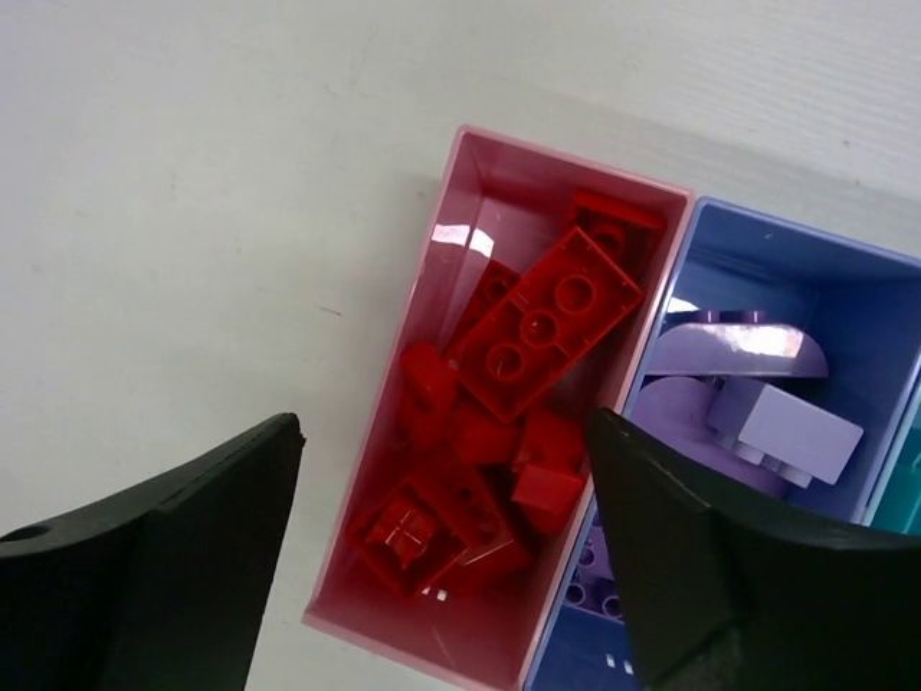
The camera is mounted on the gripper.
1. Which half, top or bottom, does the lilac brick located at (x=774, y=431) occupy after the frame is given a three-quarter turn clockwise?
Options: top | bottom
top
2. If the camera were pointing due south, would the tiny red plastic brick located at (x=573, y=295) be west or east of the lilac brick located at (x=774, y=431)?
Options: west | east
east
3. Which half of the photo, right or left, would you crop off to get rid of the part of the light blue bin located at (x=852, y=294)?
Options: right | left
right
